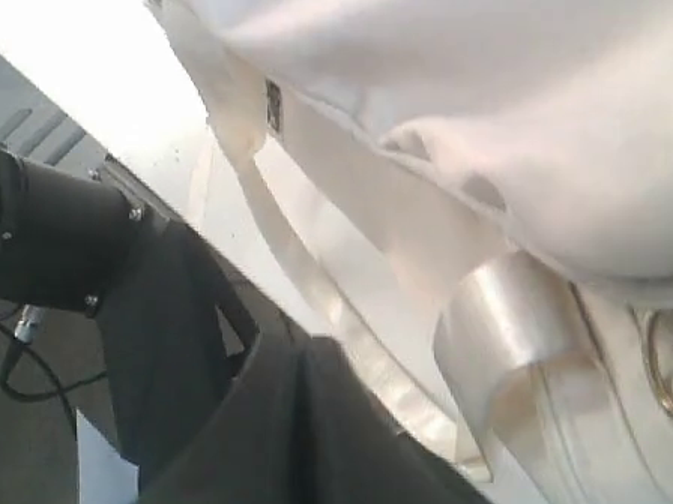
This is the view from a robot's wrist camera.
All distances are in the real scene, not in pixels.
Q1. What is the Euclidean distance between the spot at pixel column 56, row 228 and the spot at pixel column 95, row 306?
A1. 7.7 centimetres.

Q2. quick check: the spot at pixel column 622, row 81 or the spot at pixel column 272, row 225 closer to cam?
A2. The spot at pixel column 622, row 81.

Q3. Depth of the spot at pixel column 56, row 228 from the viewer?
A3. 49.3 centimetres.

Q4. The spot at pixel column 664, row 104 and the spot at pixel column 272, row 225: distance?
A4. 31.1 centimetres.

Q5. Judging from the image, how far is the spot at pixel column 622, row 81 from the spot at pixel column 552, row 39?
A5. 2.9 centimetres.

